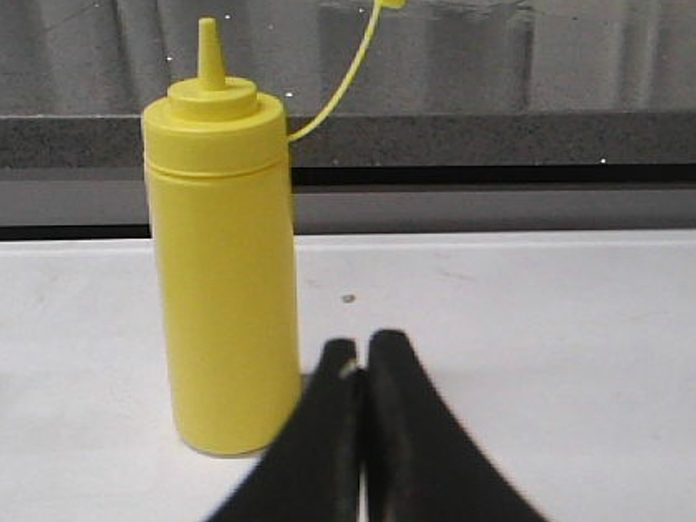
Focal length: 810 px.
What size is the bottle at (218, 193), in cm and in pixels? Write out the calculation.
True size ≈ 20.2 cm
Edges: (206, 18), (237, 453)
Size in the image = sqrt((237 - 206)^2 + (453 - 18)^2) = 436 px
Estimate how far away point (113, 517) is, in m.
0.353
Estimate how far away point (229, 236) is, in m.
0.345
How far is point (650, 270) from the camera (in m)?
0.547
